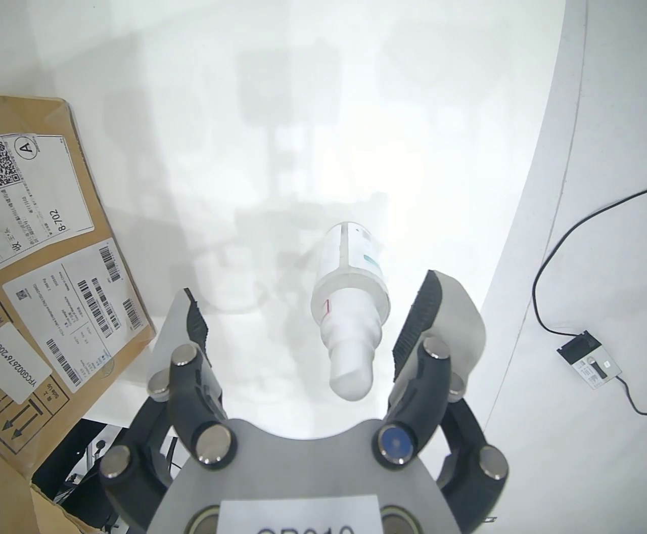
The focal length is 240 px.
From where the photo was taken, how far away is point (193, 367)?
76mm

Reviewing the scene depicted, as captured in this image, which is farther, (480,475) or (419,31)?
(419,31)

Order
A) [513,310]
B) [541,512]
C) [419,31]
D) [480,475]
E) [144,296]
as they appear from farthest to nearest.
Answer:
[541,512] → [513,310] → [144,296] → [419,31] → [480,475]

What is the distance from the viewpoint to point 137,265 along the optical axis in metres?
0.235

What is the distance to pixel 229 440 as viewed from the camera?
57 millimetres

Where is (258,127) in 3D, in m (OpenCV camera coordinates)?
(-0.043, -0.096, 0.170)

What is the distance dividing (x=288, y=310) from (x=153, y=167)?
0.168 m

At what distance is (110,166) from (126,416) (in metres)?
0.395

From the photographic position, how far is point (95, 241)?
7.98 inches

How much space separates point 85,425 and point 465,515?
1.248 m

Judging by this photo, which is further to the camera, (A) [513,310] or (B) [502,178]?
(A) [513,310]

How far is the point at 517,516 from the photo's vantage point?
60.11 inches

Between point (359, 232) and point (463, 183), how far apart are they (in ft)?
0.279

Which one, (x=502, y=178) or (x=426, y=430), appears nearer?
(x=426, y=430)

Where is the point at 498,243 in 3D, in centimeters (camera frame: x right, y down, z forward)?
(14.6, -1.6, 19.3)

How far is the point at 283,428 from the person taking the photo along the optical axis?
1.072ft

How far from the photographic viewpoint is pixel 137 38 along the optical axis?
5.92 inches

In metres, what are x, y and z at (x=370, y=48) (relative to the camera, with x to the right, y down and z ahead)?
(0.032, -0.134, 0.145)

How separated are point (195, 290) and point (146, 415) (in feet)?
0.599

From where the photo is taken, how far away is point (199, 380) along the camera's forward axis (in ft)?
0.241

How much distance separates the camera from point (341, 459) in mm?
57

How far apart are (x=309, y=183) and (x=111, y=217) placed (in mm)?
182

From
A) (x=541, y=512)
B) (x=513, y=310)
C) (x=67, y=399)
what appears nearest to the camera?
(x=67, y=399)
